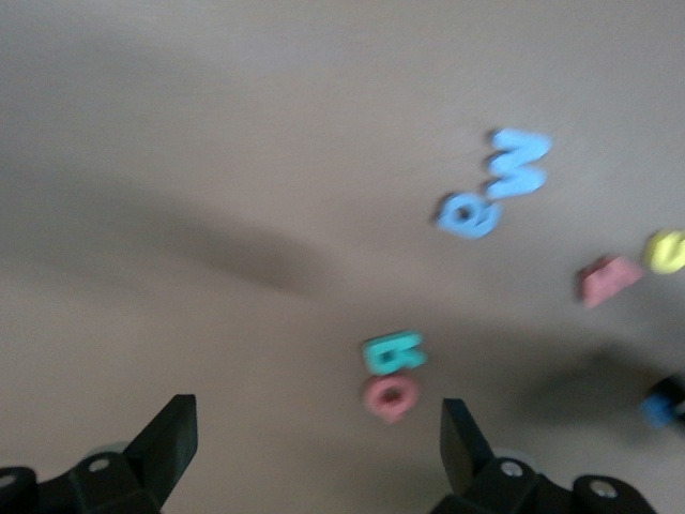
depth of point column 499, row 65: 22.9 centimeters
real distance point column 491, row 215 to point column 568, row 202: 5.3 centimeters
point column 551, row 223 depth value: 26.4 centimeters
